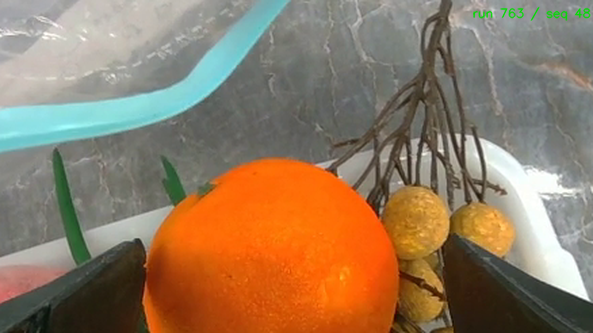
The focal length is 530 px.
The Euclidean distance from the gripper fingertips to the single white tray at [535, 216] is 12cm.
